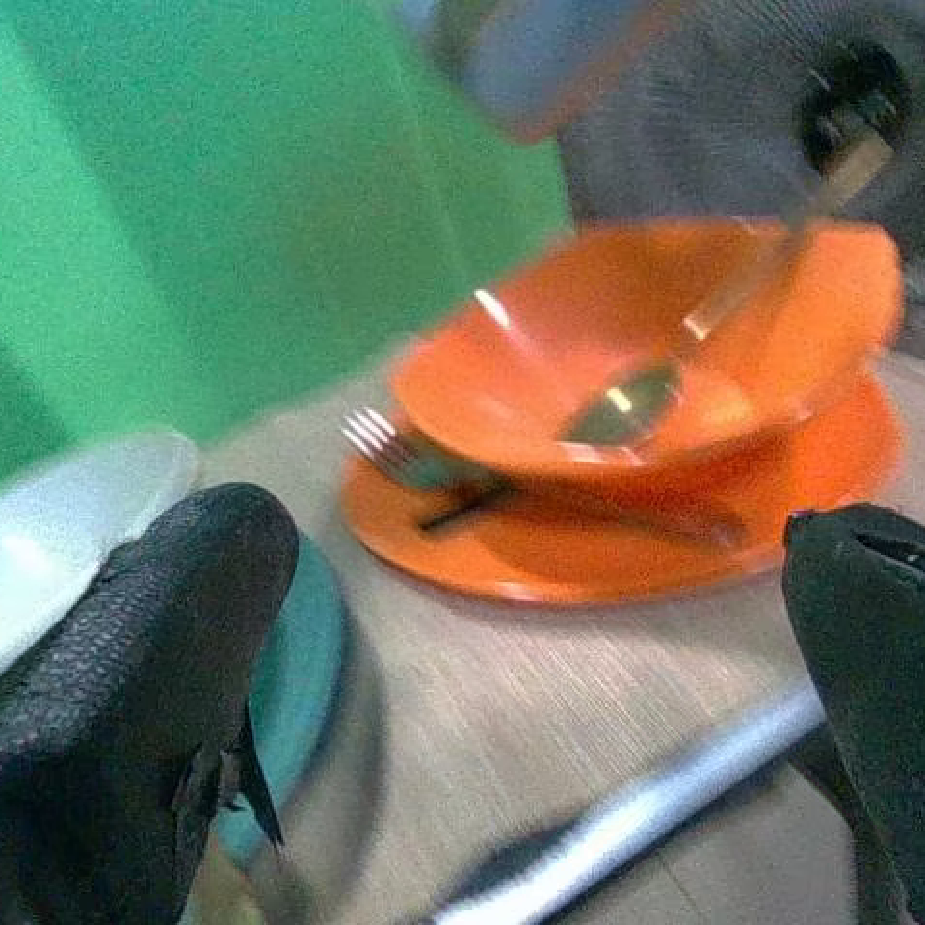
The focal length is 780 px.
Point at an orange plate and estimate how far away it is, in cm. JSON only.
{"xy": [523, 550], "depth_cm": 28.6}
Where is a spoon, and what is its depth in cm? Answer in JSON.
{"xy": [625, 413], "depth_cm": 30.7}
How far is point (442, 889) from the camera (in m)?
0.20
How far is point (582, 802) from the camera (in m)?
0.21
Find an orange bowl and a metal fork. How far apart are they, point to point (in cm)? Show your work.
Orange bowl: pixel (496, 384), depth ≈ 32.9 cm
Metal fork: pixel (407, 457), depth ≈ 34.0 cm
Offset across the image ≈ 4.9 cm
Depth offset = 34.0 - 32.9 = 1.1 cm
Straight-line distance = sqrt(offset across the image^2 + depth offset^2) = sqrt(4.9^2 + 1.1^2) = 5.0 cm
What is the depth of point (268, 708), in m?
0.25
